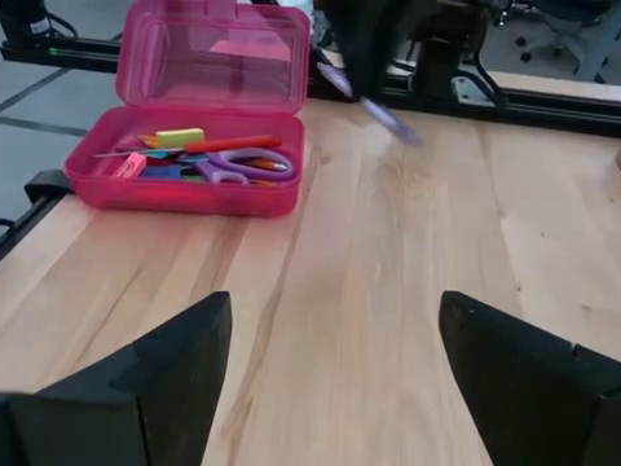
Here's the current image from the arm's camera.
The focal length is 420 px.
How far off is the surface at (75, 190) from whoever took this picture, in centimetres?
about 37.4 centimetres

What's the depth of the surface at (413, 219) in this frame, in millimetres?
about 405 millimetres

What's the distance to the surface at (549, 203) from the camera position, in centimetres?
about 43.9 centimetres

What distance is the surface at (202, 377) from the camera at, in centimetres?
about 8.1 centimetres

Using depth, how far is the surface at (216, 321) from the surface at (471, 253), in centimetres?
about 32.9 centimetres

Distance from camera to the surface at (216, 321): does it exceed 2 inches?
yep

